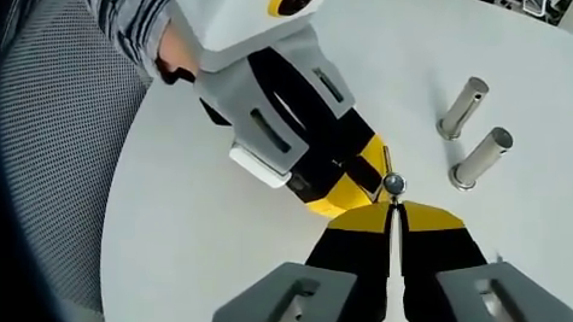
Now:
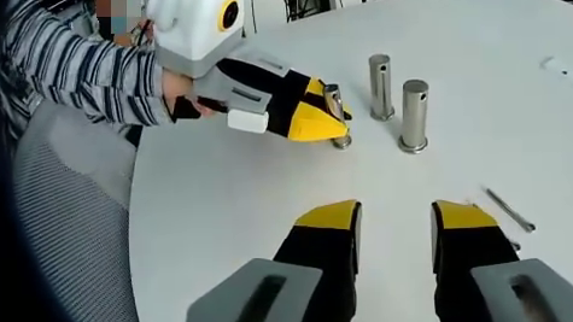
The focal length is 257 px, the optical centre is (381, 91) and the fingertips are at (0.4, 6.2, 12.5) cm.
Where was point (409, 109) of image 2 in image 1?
[482, 152]
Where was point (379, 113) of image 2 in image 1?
[445, 129]
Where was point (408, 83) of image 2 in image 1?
[496, 130]
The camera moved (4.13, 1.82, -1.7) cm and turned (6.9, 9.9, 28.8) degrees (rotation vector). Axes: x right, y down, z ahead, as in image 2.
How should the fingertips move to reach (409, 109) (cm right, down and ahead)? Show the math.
Match in image 1: (482, 152)
Lens distortion: too large to triangulate
Estimated depth ≈ 20.0 cm
Right of the camera = (x − centre x) × depth ÷ focal length = (409 − 381) × 20.0 ÷ 257 = 2.2 cm
Down from the camera = (y − centre y) × depth ÷ focal length = (109 − 91) × 20.0 ÷ 257 = 1.4 cm
From the fingertips = (right, down, depth) − fingertips = (2.2, 1.4, 20.0) − (0.4, 6.2, 12.5) = (1.8, -4.8, 7.5) cm
Would closing now pinch that exact spot? no
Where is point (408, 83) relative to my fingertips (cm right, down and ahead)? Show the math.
Match in image 1: (496, 130)
Lens distortion: too large to triangulate
Estimated depth ≈ 19.8 cm
Right of the camera = (x − centre x) × depth ÷ focal length = (408 − 381) × 19.8 ÷ 257 = 2.1 cm
Down from the camera = (y − centre y) × depth ÷ focal length = (83 − 91) × 19.8 ÷ 257 = -0.6 cm
From the fingertips = (right, down, depth) − fingertips = (2.1, -0.6, 19.8) − (0.4, 6.2, 12.5) = (1.7, -6.8, 7.3) cm
Would closing now pinch that exact spot? no
